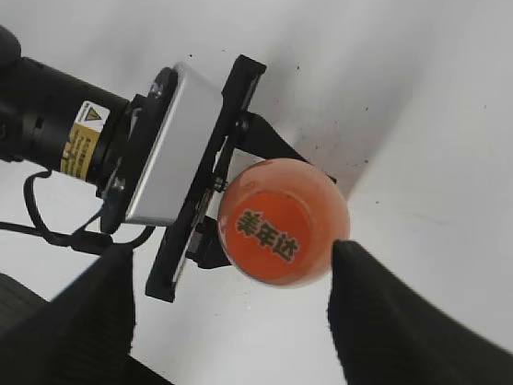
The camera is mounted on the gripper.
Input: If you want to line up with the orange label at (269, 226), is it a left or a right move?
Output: right
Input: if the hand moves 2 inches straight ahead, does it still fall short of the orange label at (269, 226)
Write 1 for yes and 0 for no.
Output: 0
